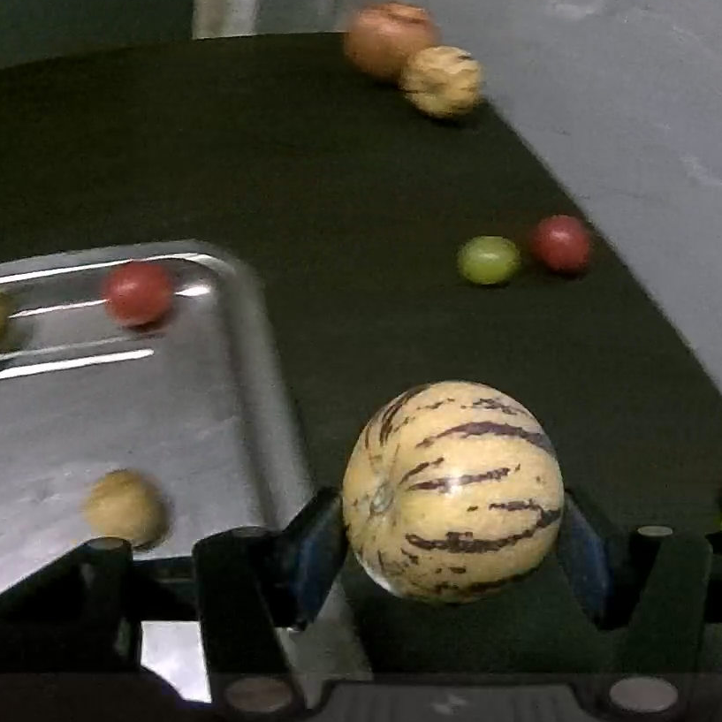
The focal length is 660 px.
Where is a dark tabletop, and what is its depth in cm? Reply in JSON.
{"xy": [180, 158], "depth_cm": 35.6}
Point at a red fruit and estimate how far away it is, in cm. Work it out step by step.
Pixel: (560, 244)
Endpoints: (528, 245), (590, 245)
Size in pixels = 590 − 528 = 62 px
Real size ≈ 3.5 cm
Depth = focal length × real size / size in pixels = 660 × 3.5 / 62 = 37.3 cm
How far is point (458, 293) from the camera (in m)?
0.344
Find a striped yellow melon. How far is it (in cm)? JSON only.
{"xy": [454, 491], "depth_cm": 13.2}
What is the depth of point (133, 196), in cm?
32.8
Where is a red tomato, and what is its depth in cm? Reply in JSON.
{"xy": [140, 292], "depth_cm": 26.3}
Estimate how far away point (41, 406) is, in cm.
23.9
